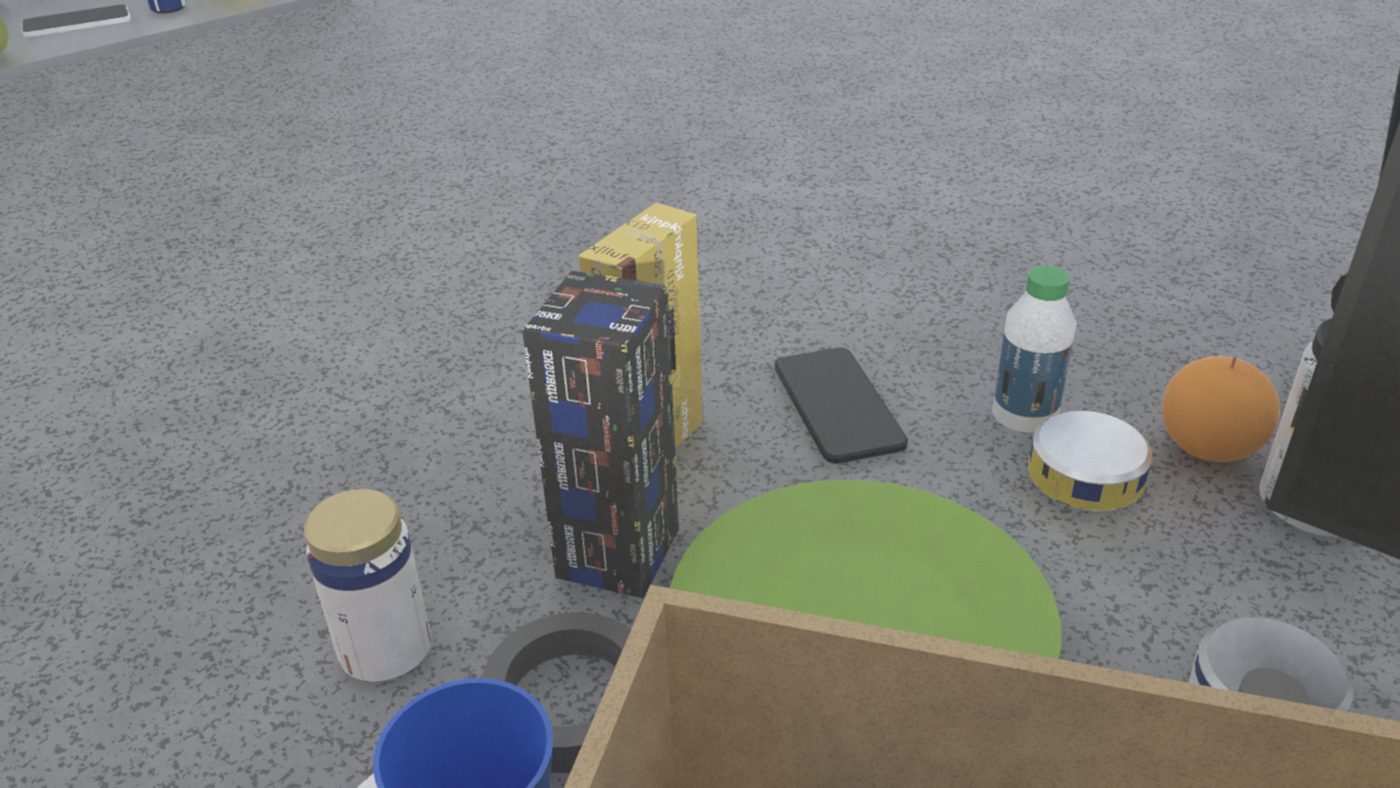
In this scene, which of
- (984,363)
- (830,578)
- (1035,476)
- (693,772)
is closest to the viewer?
(693,772)

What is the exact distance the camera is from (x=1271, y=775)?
52.5 centimetres

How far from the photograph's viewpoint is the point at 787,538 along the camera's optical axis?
83.6 cm

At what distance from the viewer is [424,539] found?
856 millimetres

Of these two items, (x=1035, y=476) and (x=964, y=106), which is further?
(x=964, y=106)

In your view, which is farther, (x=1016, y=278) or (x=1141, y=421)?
(x=1016, y=278)

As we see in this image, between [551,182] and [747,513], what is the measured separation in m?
0.61

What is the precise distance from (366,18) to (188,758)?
136.7cm

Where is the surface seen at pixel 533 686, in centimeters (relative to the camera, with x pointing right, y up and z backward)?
(-10.5, -18.4, -74.4)

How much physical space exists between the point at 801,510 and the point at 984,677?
32.3cm

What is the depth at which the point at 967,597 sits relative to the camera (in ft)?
2.59

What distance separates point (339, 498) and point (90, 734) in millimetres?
212

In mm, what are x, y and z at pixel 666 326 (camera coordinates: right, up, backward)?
(-21, 43, -748)

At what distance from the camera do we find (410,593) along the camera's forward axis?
28.54 inches

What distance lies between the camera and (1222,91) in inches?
58.76

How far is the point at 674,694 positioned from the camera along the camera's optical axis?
605 millimetres

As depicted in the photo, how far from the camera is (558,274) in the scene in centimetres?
116.0
